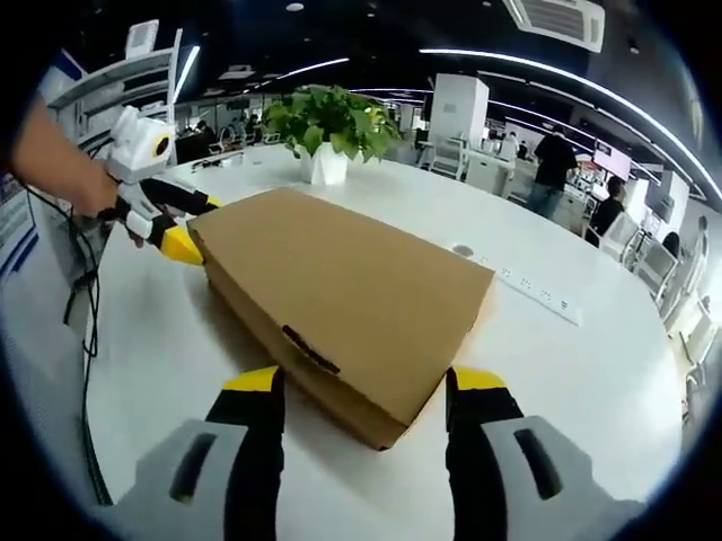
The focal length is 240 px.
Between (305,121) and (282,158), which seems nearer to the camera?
(305,121)

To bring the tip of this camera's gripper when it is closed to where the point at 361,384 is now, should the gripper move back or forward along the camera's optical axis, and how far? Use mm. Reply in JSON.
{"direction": "back", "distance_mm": 32}

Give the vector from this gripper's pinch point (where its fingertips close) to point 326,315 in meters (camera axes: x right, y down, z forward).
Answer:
(-0.031, -0.029, 0.001)

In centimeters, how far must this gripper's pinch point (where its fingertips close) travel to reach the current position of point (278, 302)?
7.0

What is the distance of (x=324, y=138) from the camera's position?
537 millimetres

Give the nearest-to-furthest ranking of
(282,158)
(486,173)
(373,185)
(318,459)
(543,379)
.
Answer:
(318,459), (543,379), (373,185), (282,158), (486,173)

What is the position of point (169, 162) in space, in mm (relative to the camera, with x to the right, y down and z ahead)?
(-1587, -857, 1344)

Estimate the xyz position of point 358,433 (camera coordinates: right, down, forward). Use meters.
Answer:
(-0.003, 0.122, 0.143)

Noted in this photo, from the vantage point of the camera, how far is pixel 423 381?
0.317 feet

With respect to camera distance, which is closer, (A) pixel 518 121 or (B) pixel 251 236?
(B) pixel 251 236

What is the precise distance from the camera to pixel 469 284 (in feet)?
0.520

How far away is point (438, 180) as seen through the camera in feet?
2.785

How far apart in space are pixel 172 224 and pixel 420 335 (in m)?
0.235

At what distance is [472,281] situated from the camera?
16.2 centimetres

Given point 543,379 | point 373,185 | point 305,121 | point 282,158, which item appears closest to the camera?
point 543,379

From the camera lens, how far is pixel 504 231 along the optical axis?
1.653 ft

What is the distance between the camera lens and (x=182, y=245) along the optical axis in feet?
0.568

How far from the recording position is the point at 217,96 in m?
4.404

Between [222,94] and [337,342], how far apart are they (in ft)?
24.821

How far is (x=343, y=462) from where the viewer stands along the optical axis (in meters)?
0.128

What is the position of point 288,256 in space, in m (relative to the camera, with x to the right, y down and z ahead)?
(-0.055, -0.007, 0.172)

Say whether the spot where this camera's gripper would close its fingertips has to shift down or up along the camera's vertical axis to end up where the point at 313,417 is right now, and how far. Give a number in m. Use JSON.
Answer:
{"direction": "down", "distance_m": 0.065}

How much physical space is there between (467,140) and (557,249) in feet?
16.440

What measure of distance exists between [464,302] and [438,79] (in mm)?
6096

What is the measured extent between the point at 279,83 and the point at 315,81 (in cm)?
113.5

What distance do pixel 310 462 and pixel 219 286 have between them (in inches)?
7.03
